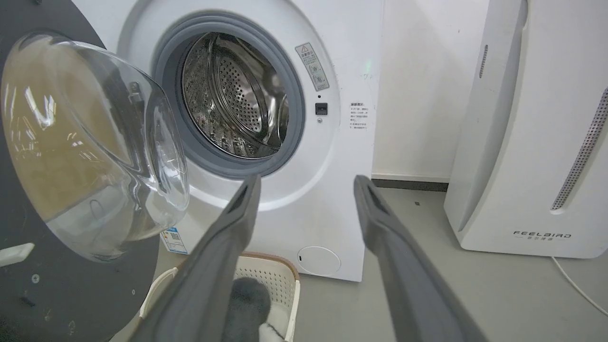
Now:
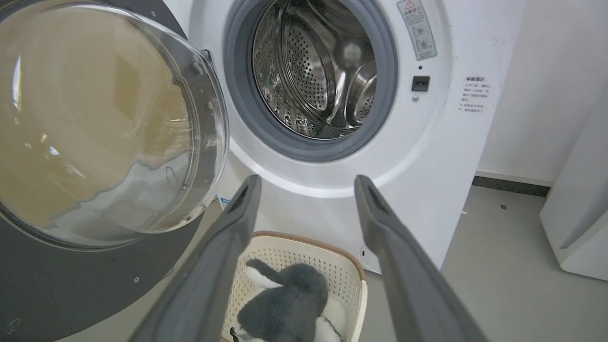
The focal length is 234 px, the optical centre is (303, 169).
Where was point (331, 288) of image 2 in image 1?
[273, 296]
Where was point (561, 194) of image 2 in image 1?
[454, 187]
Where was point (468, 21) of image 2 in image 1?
[345, 62]
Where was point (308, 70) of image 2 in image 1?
[241, 96]
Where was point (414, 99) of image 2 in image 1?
[319, 120]
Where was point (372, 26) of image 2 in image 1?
[278, 65]
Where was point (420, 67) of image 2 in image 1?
[319, 96]
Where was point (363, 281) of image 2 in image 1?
[296, 282]
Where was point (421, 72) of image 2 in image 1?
[320, 100]
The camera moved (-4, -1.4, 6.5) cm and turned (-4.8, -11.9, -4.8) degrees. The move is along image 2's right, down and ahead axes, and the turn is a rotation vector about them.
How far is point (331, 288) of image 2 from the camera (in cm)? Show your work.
Match in image 1: (273, 296)
Lens distortion: small
Without the rotation = (273, 296) rotated by (4.8, 11.9, 4.8) degrees = (313, 270)
Parallax in x = 313 - 331 = -18 px
Pixels from centre = 313 - 303 = 10 px
Depth = (focal length × move right - pixels from centre × move ahead) / parallax = (234 × (-4) - 10 × 6.5) / (-18) = (-936 - 65) / (-18) = -1001 / (-18) = 55.6 cm
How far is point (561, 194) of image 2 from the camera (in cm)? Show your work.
Match in image 1: (454, 187)
Lens distortion: too large to triangulate
Estimated depth ≈ 58.4 cm
